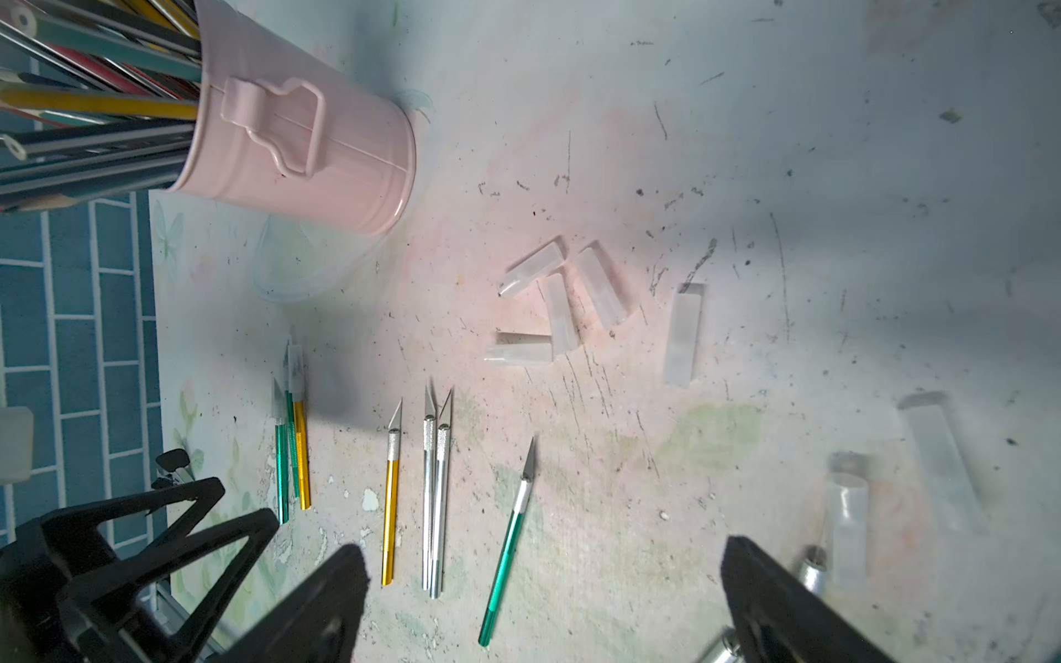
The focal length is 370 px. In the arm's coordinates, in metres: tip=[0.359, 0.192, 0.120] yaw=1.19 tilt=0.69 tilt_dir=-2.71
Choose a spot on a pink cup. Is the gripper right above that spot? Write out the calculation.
Pink cup: at (320, 154)
Where the gripper would land: (649, 449)
Error right in the image ≈ -0.161 m
Error up in the image ≈ 0.147 m
Image right, in the arm's axes = (cos(yaw), sin(yaw)) = (cos(1.19), sin(1.19)) = (0.372, 0.928)
Image up, in the arm's axes = (-sin(yaw), cos(yaw)) = (-0.928, 0.372)
Move = error right × image right + error up × image up = -0.161 × (0.372, 0.928) + 0.147 × (-0.928, 0.372) = (-0.196, -0.095) m
Goal = tip + move = (0.359, 0.192) + (-0.196, -0.095) = (0.163, 0.097) m
Length of the move = √((-0.196)² + (-0.095)²) = 0.218 m
Lined up (within 0.02 m)? 0.218 ≥ 0.02, so no
